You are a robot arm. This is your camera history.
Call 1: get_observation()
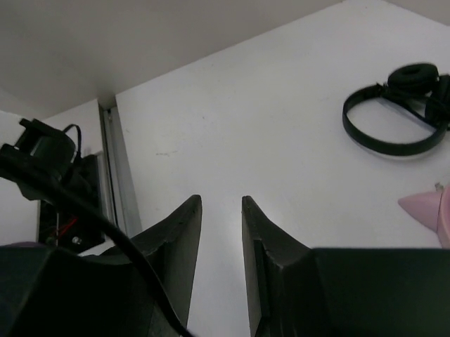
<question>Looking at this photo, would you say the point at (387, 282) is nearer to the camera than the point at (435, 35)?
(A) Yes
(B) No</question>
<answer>(A)</answer>
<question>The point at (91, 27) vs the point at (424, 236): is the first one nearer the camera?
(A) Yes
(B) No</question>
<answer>(B)</answer>
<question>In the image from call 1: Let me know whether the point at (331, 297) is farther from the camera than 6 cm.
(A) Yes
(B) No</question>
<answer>(B)</answer>
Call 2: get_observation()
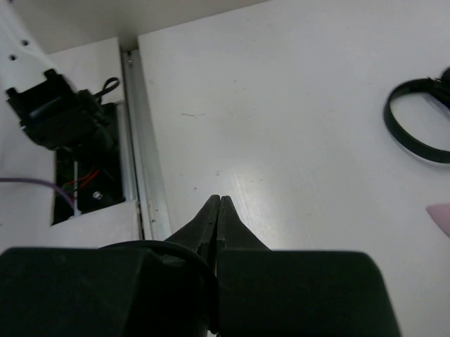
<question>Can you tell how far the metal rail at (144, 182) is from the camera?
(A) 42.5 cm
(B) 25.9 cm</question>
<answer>(A)</answer>
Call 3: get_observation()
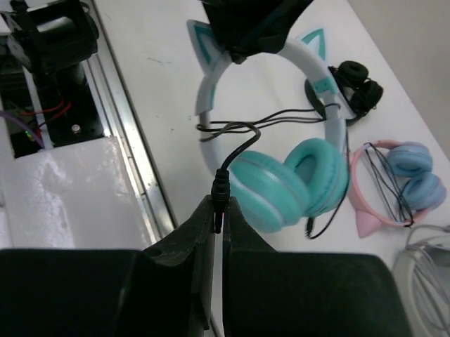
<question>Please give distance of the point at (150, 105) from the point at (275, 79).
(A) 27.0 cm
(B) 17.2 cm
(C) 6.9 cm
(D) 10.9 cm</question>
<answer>(A)</answer>
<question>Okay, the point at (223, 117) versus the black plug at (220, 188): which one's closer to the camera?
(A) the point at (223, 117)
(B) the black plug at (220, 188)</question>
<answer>(B)</answer>
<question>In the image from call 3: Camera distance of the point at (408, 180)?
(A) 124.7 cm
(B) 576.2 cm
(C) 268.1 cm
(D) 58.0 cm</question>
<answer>(D)</answer>
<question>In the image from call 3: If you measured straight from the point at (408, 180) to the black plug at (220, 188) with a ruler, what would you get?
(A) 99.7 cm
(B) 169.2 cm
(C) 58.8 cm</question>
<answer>(C)</answer>
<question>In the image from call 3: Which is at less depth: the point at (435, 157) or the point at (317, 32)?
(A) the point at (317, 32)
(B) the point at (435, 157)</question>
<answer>(A)</answer>
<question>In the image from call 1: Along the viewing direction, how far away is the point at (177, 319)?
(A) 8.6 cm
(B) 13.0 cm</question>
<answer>(A)</answer>
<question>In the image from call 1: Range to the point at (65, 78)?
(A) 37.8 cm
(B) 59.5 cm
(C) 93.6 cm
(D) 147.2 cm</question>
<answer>(B)</answer>
